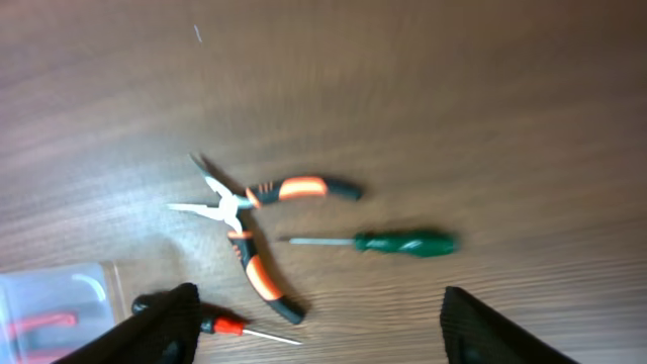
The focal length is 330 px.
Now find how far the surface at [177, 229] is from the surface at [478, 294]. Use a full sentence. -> The Euclidean distance from the surface at [478, 294] to the surface at [177, 229] measures 25.0 cm.
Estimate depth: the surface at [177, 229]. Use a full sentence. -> From the look of it, the surface at [177, 229] is 28.7 cm from the camera.
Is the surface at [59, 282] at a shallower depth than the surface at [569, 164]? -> No.
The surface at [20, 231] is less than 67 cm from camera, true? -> Yes.
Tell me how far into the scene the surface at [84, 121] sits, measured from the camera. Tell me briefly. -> The surface at [84, 121] sits 31.2 cm from the camera.
